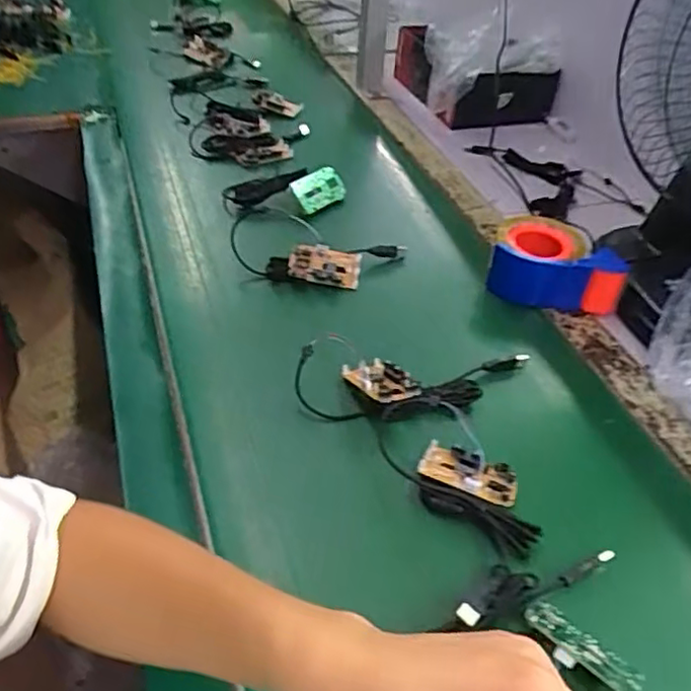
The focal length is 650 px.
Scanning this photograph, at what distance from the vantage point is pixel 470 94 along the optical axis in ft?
3.49

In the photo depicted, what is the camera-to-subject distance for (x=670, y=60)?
0.56 m

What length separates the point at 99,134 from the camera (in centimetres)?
105.3

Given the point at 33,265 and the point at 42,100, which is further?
the point at 33,265

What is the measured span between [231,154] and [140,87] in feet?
1.28

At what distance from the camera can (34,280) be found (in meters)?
1.57

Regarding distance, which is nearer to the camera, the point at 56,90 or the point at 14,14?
the point at 56,90

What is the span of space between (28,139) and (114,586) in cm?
102.7

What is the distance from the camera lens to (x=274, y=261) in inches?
30.13

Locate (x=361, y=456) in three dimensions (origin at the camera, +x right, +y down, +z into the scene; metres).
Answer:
(0.014, 0.098, 0.571)

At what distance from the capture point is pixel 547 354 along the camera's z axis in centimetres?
69.5

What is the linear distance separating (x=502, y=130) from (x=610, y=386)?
26.37 inches

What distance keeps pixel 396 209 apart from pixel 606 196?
314 millimetres

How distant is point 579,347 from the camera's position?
2.283 ft

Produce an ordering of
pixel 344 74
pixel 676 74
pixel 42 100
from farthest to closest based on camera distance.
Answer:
pixel 344 74, pixel 42 100, pixel 676 74

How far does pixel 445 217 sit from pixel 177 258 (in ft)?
1.25

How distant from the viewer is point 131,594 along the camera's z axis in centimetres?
35.8

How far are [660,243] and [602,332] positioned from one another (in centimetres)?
17.5

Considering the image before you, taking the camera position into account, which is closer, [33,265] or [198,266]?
[198,266]

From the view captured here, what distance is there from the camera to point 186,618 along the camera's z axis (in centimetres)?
33.3

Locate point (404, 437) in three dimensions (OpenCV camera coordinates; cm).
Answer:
(5.3, 8.1, 57.6)

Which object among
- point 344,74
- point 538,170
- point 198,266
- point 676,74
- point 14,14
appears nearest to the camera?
point 676,74

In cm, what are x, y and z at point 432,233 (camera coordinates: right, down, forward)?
(11.8, -15.3, 88.6)
